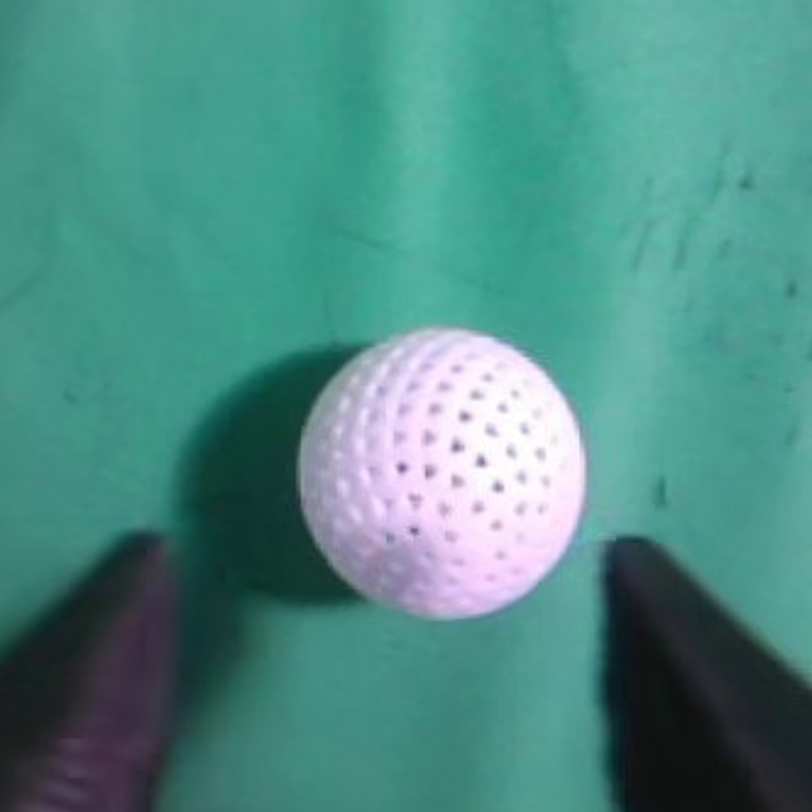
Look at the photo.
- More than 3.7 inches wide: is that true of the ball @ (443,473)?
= No
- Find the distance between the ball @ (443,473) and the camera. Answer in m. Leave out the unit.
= 0.155
